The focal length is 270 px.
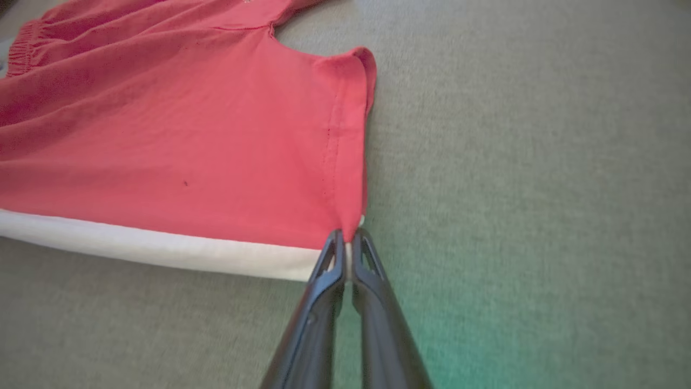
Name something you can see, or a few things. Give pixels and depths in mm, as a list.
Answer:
- garment [161, 140]: 165 mm

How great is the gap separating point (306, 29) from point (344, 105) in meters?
0.104

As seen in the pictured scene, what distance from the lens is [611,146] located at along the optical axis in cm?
13.2

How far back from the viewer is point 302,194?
0.443 ft

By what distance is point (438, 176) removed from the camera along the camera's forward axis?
0.136 meters

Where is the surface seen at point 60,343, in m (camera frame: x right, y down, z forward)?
(-0.158, 0.071, 0.138)

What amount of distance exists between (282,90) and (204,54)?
0.257 feet

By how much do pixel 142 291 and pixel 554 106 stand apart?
0.814ft

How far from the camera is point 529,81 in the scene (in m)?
0.155

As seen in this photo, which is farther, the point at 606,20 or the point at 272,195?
the point at 606,20

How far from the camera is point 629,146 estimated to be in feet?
0.429

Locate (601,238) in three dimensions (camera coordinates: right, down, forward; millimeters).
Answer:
(115, 10, 115)

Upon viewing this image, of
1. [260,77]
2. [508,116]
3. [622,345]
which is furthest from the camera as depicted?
[260,77]

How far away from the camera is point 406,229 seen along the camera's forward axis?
0.129 m

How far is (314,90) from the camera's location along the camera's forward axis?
0.161m

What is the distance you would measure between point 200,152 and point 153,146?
3.4cm

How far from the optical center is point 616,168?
4.99 inches

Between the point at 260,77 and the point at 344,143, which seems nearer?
the point at 344,143
